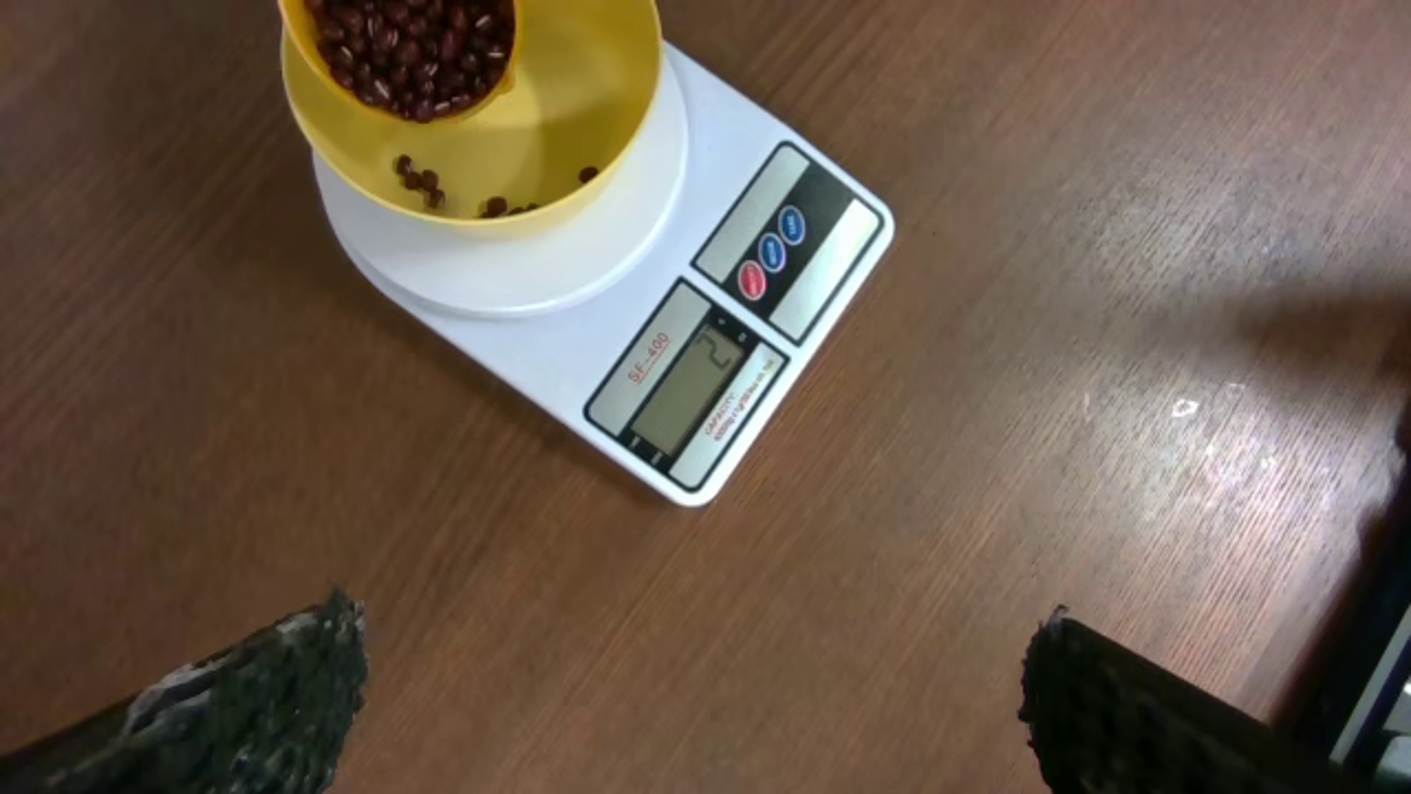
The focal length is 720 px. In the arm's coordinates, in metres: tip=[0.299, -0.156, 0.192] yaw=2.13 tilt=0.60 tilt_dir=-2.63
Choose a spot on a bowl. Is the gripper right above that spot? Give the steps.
Bowl: pixel (556, 129)
Spot straight below the gripper: (685, 552)
Offset right in the image: about -0.049 m
Offset up in the image: about 0.155 m
Image right, in the arm's axes = (cos(yaw), sin(yaw)) = (cos(2.13), sin(2.13)) = (-0.531, 0.848)
Image up, in the arm's axes = (-sin(yaw), cos(yaw)) = (-0.848, -0.531)
Move = offset right * image right + offset up * image up = -0.049 * (-0.531, 0.848) + 0.155 * (-0.848, -0.531) = (-0.105, -0.124) m
New position = tip + move = (0.299, -0.156) + (-0.105, -0.124) = (0.194, -0.280) m
Length of the move = sqrt((-0.105)^2 + (-0.124)^2) = 0.162 m
Lined up (within 0.02 m)? 0.162 >= 0.02, so no
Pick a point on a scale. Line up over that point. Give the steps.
Scale: pixel (649, 316)
Spot straight below the gripper: (685, 552)
Offset right in the image: about -0.016 m
Offset up in the image: about 0.094 m
Image right, in the arm's axes = (cos(yaw), sin(yaw)) = (cos(2.13), sin(2.13)) = (-0.531, 0.848)
Image up, in the arm's axes = (-sin(yaw), cos(yaw)) = (-0.848, -0.531)
Move = offset right * image right + offset up * image up = -0.016 * (-0.531, 0.848) + 0.094 * (-0.848, -0.531) = (-0.071, -0.063) m
New position = tip + move = (0.299, -0.156) + (-0.071, -0.063) = (0.228, -0.219) m
Length of the move = sqrt((-0.071)^2 + (-0.063)^2) = 0.095 m
Already lined up (within 0.02 m)? 0.095 >= 0.02, so no
